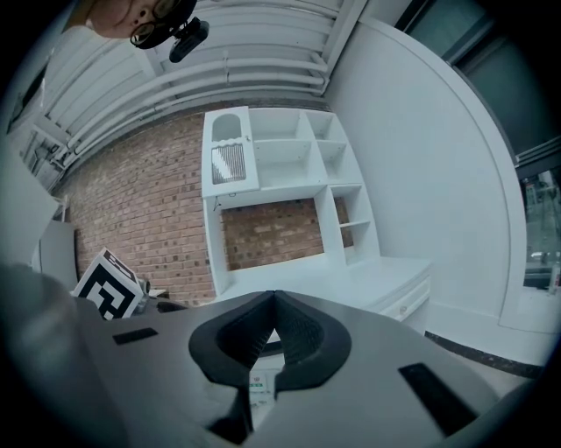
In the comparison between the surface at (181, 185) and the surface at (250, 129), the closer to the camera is the surface at (250, 129).
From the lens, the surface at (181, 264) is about 80.1 cm away.
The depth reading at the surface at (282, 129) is 93.2 cm.
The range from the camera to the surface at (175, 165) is 87.1 cm.
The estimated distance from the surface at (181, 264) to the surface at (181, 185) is 59.2 cm.
